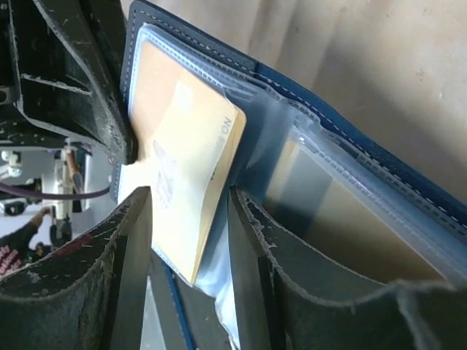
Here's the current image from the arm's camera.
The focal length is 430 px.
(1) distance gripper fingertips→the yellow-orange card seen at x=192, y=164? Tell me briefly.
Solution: Measured from the fingertips, the yellow-orange card seen at x=192, y=164 is 1.1 centimeters away.
